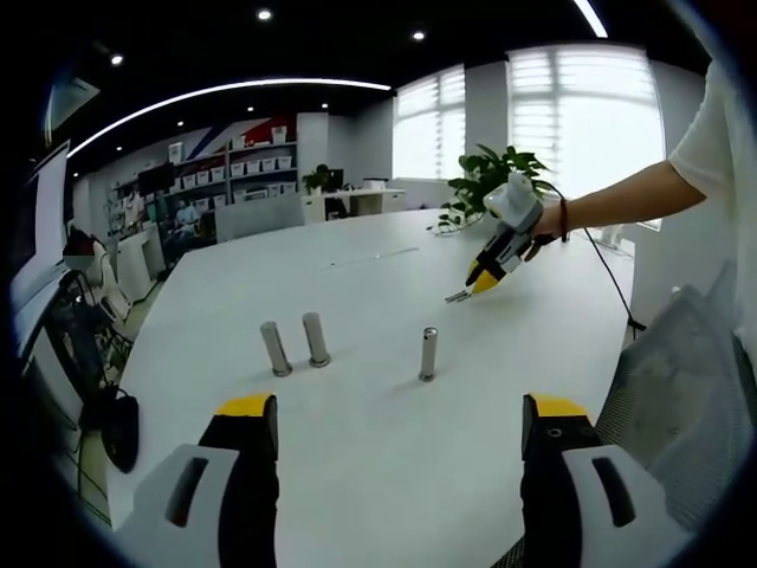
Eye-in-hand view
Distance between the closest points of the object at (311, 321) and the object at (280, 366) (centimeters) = 2.5 cm
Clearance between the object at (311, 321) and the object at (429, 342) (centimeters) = 10.6 cm
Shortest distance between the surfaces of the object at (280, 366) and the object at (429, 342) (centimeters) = 14.7 cm
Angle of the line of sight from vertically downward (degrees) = 65 deg
